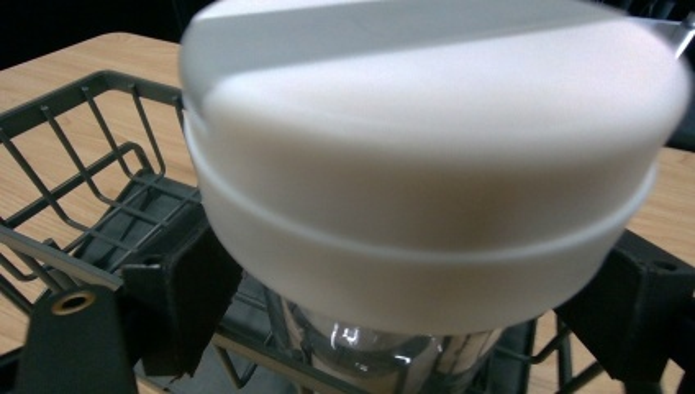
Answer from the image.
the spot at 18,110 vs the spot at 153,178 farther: spot at 153,178
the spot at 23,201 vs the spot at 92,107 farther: spot at 23,201
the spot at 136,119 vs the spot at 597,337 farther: spot at 136,119
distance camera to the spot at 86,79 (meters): 0.17
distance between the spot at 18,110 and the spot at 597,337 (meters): 0.21
